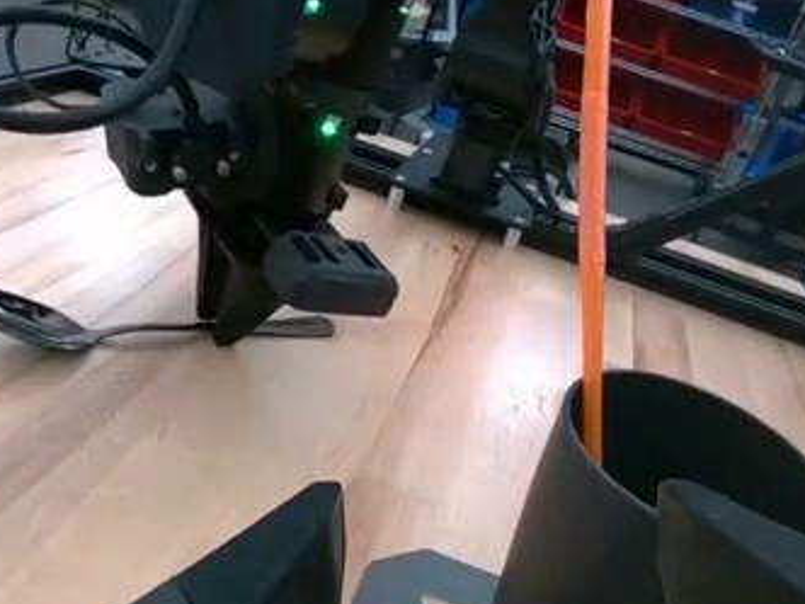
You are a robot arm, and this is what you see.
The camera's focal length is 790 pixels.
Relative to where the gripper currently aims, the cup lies 3.8 cm to the right and 5.9 cm down.
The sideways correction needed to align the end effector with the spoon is 21.5 cm to the left.
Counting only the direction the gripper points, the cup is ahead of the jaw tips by 7.5 cm.
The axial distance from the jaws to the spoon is 29.1 cm.
